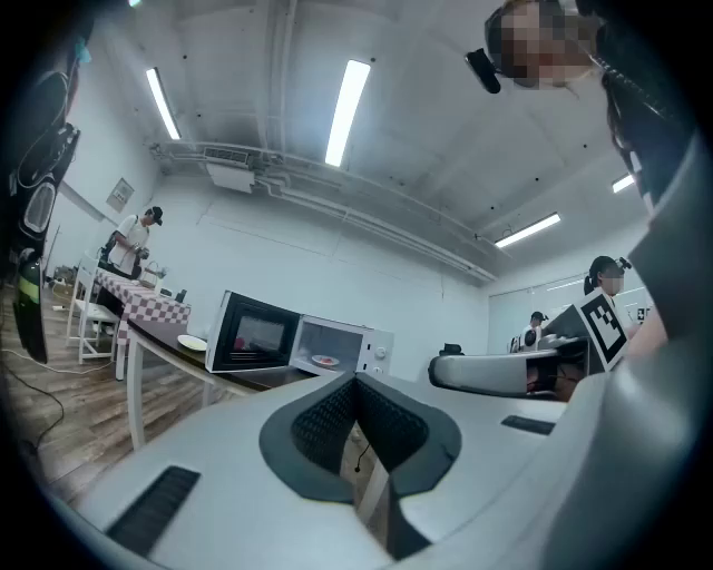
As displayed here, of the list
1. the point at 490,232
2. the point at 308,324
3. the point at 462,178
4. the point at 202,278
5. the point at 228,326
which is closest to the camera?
the point at 228,326

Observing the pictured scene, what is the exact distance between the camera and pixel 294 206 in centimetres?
284.7

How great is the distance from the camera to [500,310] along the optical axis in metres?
3.09

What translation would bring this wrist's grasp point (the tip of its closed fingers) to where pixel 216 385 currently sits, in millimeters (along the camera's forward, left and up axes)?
(246, 408, -236)

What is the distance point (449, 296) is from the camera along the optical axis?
338.4 centimetres

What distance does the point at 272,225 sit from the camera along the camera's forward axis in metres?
2.66

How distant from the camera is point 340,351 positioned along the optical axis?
89.2 centimetres

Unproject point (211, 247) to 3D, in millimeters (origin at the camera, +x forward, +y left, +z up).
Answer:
(2246, 2402, 615)

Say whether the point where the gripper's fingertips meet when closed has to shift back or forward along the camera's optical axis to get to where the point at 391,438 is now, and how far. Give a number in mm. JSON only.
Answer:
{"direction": "back", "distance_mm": 44}

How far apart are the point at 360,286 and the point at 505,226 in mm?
3332

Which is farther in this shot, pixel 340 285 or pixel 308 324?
pixel 340 285

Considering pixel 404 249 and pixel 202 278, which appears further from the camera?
pixel 404 249

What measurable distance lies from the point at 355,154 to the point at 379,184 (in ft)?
2.93

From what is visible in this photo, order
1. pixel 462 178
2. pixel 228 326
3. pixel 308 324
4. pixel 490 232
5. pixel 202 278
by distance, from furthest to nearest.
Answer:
pixel 490 232 > pixel 462 178 > pixel 202 278 > pixel 308 324 > pixel 228 326

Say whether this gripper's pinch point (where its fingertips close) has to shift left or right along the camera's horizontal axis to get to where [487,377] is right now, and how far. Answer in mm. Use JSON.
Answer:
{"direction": "right", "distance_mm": 87}

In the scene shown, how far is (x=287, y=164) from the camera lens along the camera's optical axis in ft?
7.63

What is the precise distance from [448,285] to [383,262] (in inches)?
63.18

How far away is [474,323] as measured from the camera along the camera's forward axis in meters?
3.42

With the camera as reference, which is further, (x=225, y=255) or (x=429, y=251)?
(x=429, y=251)

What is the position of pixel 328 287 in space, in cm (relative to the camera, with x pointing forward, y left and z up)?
(271.2, 46.4, -4.8)

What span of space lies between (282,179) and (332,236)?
127.7cm

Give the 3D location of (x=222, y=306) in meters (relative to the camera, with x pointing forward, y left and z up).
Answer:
(0.396, 0.374, -0.061)

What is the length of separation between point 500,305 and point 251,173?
17.870ft

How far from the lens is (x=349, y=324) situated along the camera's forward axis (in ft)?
2.20

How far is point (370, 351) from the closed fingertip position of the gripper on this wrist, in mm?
552

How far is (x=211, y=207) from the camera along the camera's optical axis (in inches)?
92.65

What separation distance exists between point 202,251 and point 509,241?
5230 millimetres
